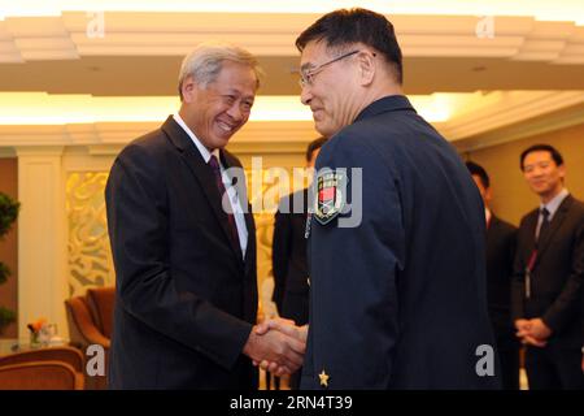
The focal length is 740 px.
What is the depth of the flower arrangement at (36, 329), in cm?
524.6
